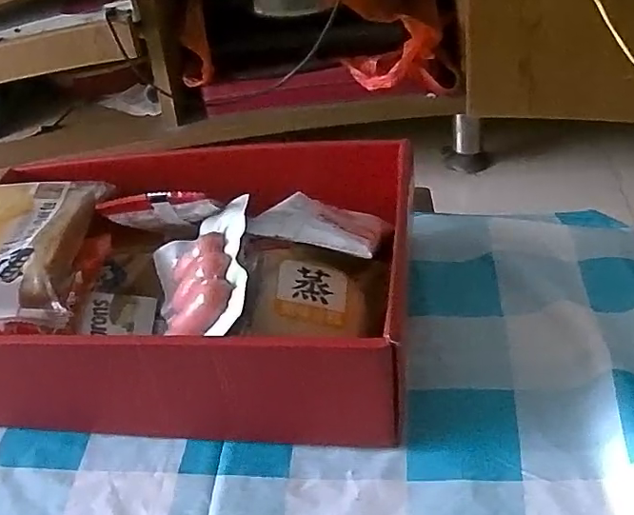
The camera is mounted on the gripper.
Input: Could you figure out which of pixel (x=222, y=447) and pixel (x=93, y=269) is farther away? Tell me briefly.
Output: pixel (x=93, y=269)
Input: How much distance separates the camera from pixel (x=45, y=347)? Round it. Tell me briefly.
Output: I'd estimate 31 centimetres.
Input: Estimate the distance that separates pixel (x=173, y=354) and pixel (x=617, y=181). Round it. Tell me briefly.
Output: Best guess: 88 centimetres.
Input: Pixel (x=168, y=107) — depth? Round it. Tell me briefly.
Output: I'd say 97 centimetres.
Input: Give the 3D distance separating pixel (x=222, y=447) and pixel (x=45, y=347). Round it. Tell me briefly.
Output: Estimated: 10 centimetres.
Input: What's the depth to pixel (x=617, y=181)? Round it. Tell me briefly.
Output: Close to 100 centimetres.
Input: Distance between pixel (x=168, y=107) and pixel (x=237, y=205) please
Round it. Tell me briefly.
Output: Best guess: 66 centimetres.
